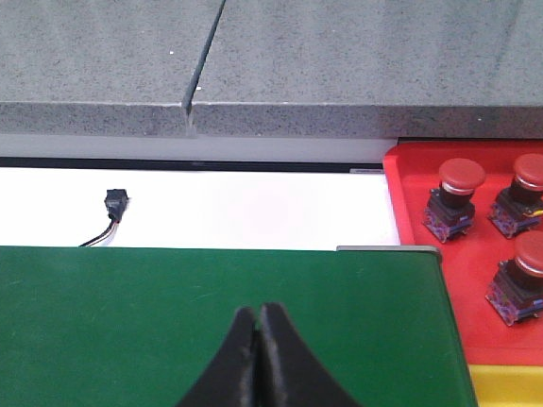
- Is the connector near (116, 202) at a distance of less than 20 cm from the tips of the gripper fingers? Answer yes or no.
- no
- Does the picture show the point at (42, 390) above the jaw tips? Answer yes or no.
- No.
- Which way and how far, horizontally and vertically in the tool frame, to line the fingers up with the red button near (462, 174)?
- It's 17.2 cm to the right and 3.6 cm down in the gripper's frame.
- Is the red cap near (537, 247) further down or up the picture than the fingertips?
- In the picture, the red cap near (537, 247) appears further up.
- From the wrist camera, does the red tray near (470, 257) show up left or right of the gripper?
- Easy: right.
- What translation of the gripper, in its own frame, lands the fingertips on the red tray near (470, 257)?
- In the gripper's frame, the offset from the fingertips to the red tray near (470, 257) is 19.3 cm to the right, 11.6 cm down and 29.4 cm forward.
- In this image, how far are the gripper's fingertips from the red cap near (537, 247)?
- The gap is 30.4 cm.
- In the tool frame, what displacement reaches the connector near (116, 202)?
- The fingertips will meet the connector near (116, 202) after a gripper-frame move of 15.0 cm to the left, 8.7 cm down and 36.2 cm forward.
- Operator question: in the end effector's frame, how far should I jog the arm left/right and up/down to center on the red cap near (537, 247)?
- To center the red cap near (537, 247) on the tool axis, the gripper moves 20.1 cm to the right and 7.1 cm down.
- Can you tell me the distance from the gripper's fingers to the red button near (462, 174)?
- About 34.0 cm.
